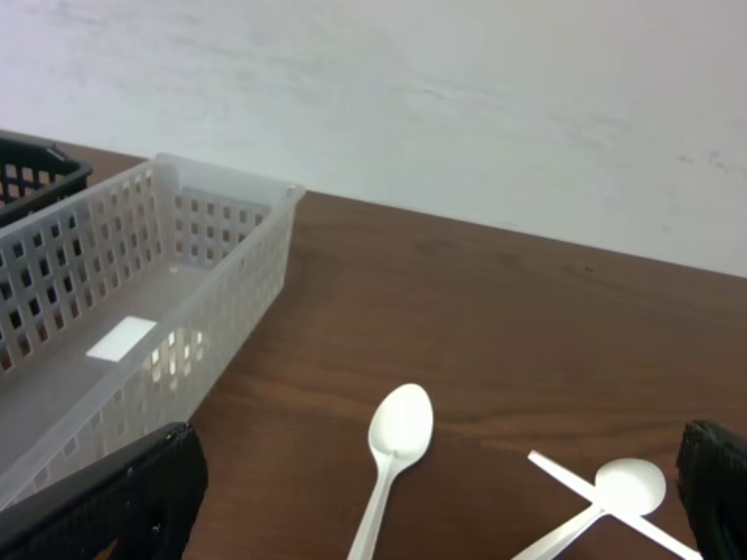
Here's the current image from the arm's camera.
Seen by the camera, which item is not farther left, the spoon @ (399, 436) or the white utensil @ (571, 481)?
the white utensil

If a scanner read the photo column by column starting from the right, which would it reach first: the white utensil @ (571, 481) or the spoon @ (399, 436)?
the white utensil

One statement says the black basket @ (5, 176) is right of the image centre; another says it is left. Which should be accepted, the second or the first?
the second

